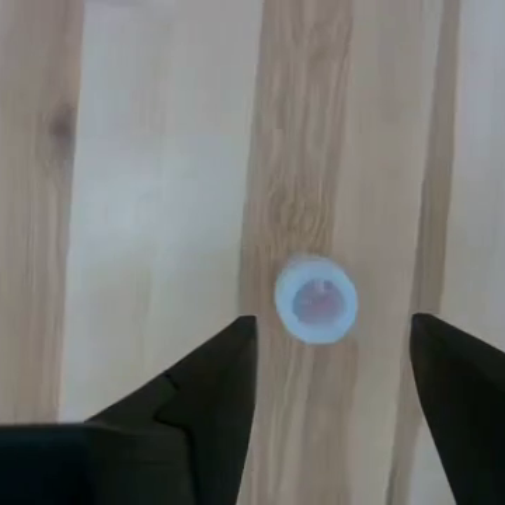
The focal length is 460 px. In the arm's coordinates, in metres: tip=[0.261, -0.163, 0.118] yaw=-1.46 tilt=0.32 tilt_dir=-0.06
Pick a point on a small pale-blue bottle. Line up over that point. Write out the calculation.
Small pale-blue bottle: at (316, 298)
Where the gripper would land: (305, 295)
Gap right in the picture ~ 0.004 m
Gap up in the picture ~ -0.001 m
Picture right, in the arm's axes = (cos(yaw), sin(yaw)) = (cos(-1.46), sin(-1.46)) = (0.111, -0.994)
Picture up, in the arm's axes = (-sin(yaw), cos(yaw)) = (0.994, 0.111)
Move = gap right * picture right + gap up * picture up = 0.004 * (0.111, -0.994) + (-0.001) * (0.994, 0.111) = (-0.001, -0.004) m
Goal = tip + move = (0.261, -0.163) + (-0.001, -0.004) = (0.260, -0.167) m
Distance to move = sqrt((-0.001)**2 + (-0.004)**2) = 0.004 m
Lined up before the move (within 0.02 m)? 0.004 < 0.02, so yes
